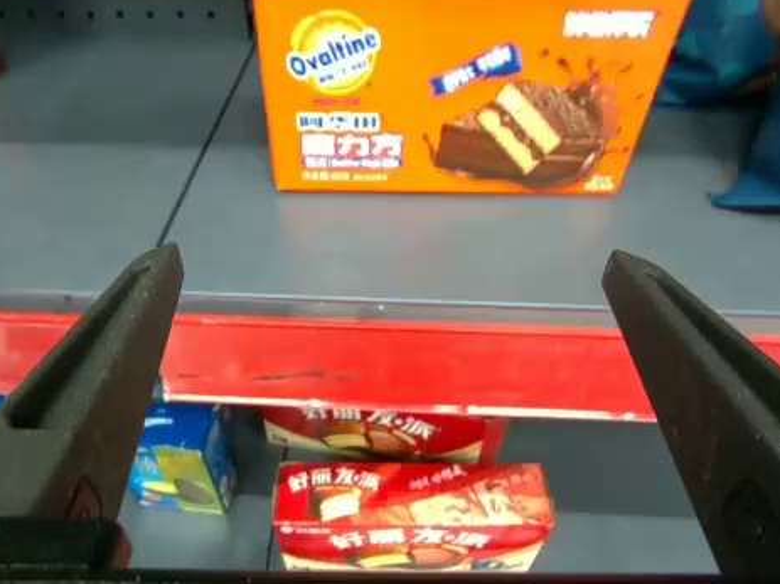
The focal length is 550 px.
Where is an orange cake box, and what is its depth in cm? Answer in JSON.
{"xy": [469, 79], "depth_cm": 23.7}
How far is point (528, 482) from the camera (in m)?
0.57
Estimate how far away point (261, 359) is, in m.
0.24
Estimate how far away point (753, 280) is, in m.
0.25
